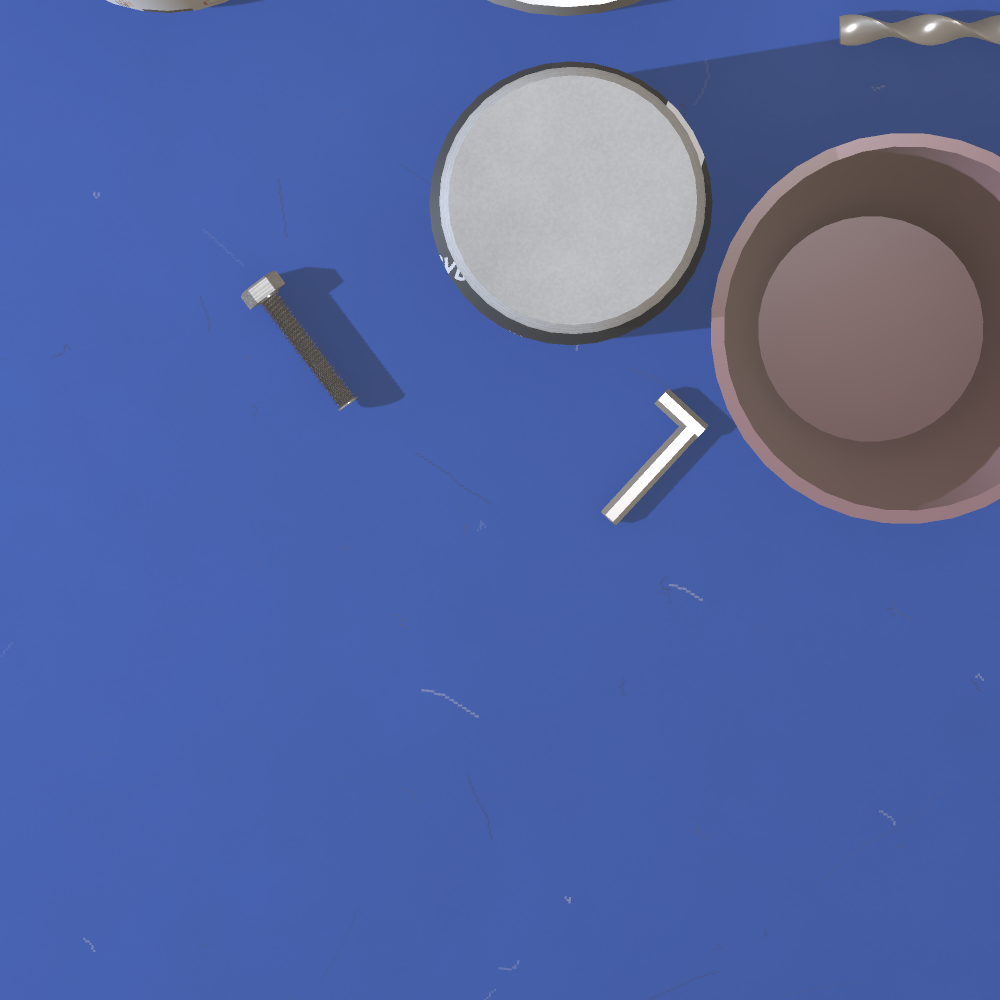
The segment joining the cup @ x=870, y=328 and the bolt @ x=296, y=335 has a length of 5.5 inches.
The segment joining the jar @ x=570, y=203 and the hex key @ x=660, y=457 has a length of 4.4 inches.
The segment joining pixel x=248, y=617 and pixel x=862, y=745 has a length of 6.1 inches.
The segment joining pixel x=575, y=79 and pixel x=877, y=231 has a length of 4.8 inches.
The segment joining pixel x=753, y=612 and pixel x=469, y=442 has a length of 3.2 inches.
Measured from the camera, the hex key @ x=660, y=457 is 34.3 inches away.
